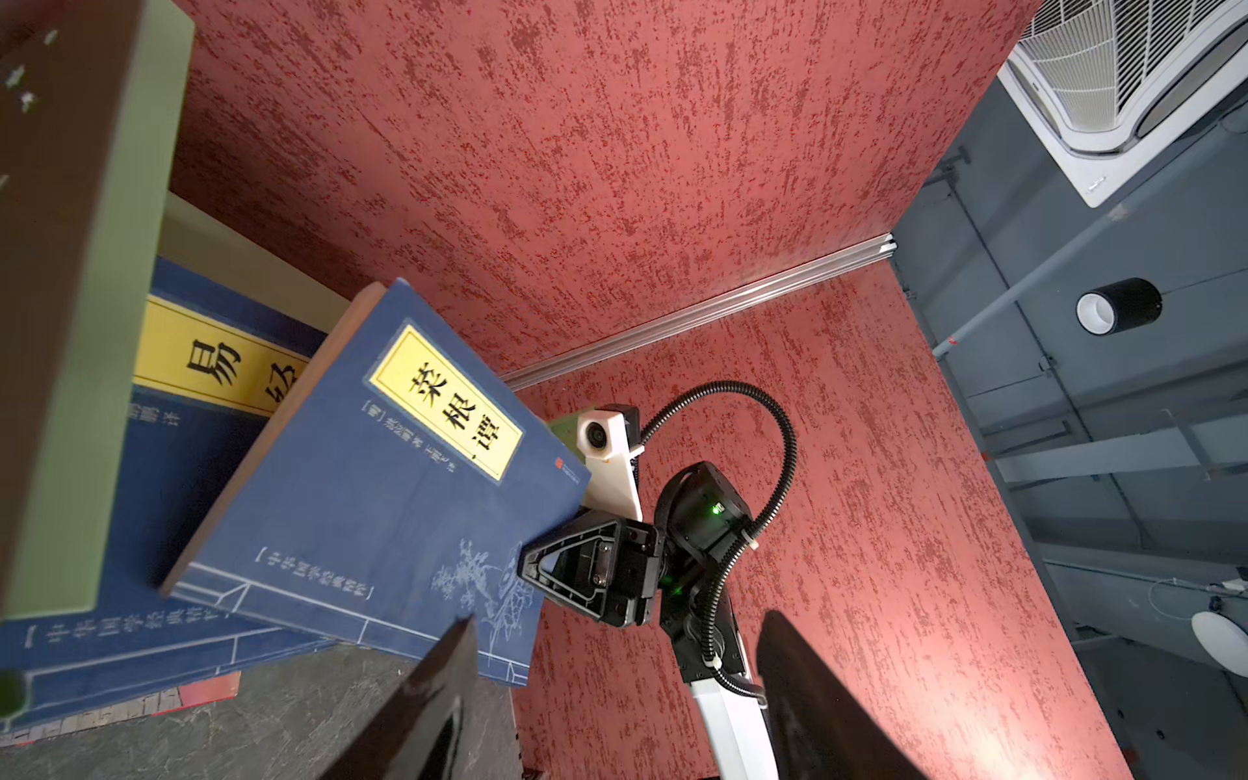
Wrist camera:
Input: Once the photo is flipped top to bottom, which side of the frame holds the blue book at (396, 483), right or left? Format: JSON
Output: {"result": "left"}
Input: To set a cup down as far from the blue book as possible, which side of the image should it go on, left or right? Format: JSON
Output: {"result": "right"}
